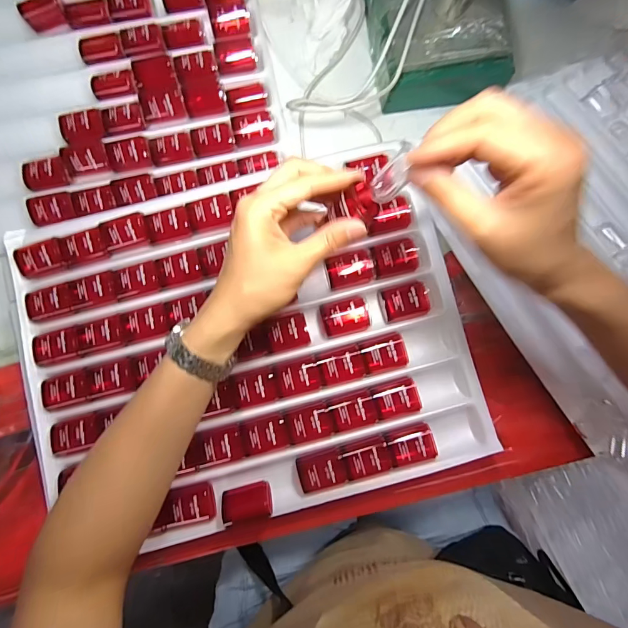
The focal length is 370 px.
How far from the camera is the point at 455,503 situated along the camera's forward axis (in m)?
0.43

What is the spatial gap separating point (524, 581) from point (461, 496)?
3.88 inches

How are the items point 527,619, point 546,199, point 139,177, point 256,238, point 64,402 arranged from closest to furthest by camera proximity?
point 546,199, point 256,238, point 527,619, point 64,402, point 139,177

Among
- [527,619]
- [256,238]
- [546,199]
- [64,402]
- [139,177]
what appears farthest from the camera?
[139,177]

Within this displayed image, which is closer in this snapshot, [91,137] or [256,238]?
[256,238]

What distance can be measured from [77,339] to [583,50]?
1.944 feet

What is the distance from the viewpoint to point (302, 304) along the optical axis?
35.2cm

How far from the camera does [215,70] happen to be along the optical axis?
0.38 metres

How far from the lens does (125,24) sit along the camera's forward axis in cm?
37.9

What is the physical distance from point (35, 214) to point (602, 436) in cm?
57.0

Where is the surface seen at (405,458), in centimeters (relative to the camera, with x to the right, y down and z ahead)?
(7.8, 12.4, 33.1)

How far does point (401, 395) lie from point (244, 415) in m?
0.14

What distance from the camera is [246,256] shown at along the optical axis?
0.763 ft

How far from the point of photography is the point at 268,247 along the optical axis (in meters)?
0.23

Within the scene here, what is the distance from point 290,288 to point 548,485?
563 mm

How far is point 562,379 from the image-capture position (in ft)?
1.15

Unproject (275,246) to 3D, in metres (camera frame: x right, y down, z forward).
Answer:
(-0.025, -0.044, 0.237)

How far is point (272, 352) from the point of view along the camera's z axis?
0.34 meters

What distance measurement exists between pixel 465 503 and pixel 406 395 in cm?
18.8

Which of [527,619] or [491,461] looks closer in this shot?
[527,619]

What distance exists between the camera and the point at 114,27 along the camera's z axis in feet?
1.24

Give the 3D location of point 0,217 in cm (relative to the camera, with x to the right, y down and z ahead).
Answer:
(-36.7, -11.2, 42.1)

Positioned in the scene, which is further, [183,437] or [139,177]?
[139,177]
